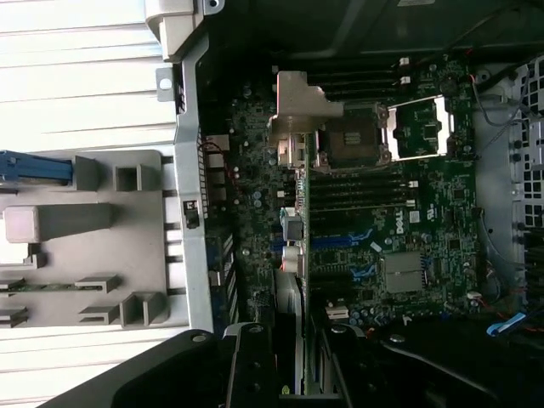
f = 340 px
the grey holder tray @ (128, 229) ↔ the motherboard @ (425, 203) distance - 13.7 inches
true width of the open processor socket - 2.9 inches
